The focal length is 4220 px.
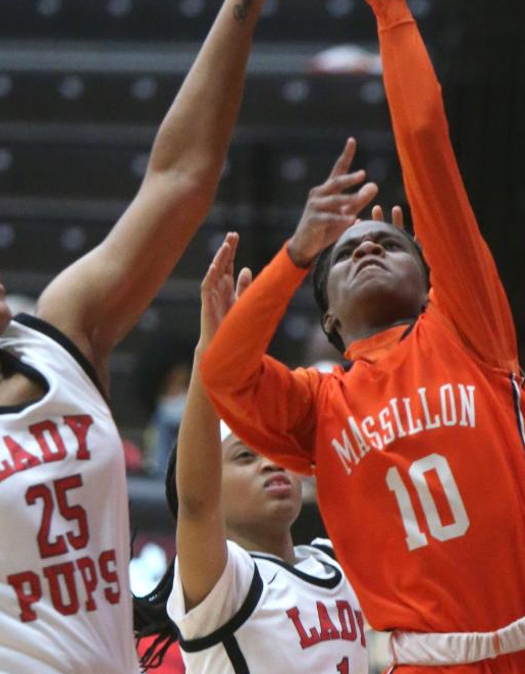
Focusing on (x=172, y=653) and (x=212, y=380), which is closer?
(x=212, y=380)

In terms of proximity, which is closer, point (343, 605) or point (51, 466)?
point (51, 466)

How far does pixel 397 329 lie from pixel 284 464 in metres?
0.30

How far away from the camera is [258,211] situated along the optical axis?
24.4m

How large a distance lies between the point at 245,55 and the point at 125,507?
766 millimetres

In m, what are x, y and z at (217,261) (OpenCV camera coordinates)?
(-0.07, -0.12, 6.88)

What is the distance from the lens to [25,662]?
597cm

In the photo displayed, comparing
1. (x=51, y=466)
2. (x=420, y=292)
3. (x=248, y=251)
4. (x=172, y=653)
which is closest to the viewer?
(x=51, y=466)

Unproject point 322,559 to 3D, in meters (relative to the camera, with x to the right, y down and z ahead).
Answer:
(0.11, 0.41, 7.87)

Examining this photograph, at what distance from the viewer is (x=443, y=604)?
669 centimetres

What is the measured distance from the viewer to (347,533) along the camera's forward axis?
22.6 ft

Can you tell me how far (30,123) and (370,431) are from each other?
19.8m

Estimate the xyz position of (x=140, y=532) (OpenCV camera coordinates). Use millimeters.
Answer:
(-432, 692, 14923)

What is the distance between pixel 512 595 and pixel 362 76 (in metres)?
18.0

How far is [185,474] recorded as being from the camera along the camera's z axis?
6.99 metres

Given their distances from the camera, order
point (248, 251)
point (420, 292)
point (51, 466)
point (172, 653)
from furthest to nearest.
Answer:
point (248, 251) → point (172, 653) → point (420, 292) → point (51, 466)

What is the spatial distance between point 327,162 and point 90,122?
2.12 meters

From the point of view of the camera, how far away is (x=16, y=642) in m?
5.98

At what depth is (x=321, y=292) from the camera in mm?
7490

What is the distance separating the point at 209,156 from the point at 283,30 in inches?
734

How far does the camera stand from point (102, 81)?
85.7 ft

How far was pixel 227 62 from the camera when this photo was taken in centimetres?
665

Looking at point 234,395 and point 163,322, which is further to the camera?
point 163,322
